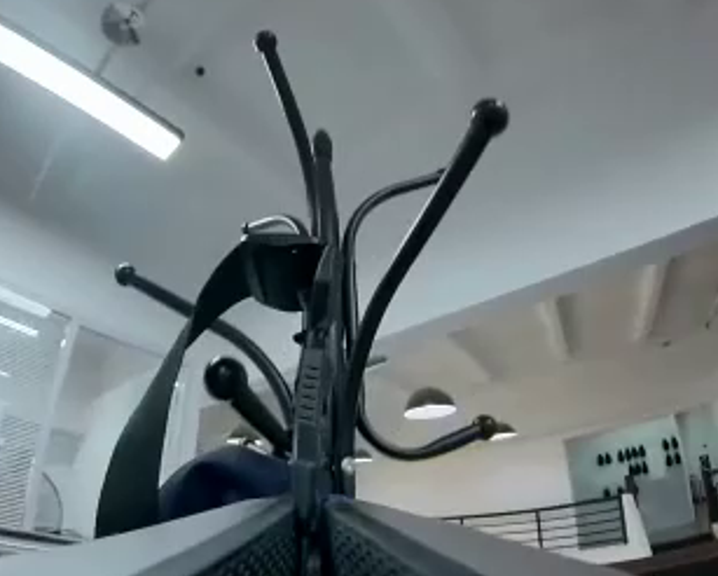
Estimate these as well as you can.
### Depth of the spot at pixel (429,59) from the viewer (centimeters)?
209.7 centimeters

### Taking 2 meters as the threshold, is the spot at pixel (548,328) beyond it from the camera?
yes

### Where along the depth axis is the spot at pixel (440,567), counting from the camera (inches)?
2.4 inches

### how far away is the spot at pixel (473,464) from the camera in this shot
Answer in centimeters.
523.9 centimeters

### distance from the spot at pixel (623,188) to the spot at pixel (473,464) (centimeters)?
507.7 centimeters

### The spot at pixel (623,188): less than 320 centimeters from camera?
yes

